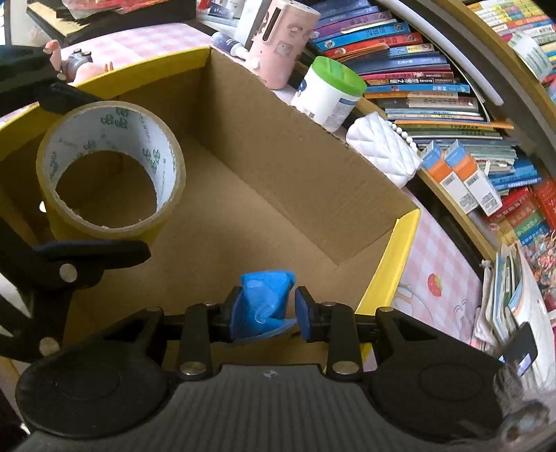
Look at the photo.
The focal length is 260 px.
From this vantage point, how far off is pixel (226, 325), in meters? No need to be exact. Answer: 0.09 m
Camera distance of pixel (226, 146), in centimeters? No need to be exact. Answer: 26 cm
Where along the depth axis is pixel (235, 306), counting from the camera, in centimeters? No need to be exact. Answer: 10 cm
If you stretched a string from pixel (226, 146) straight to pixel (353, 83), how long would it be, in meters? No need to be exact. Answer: 0.22 m
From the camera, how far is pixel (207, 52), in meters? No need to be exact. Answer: 0.20 m
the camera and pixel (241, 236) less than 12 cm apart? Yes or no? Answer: No
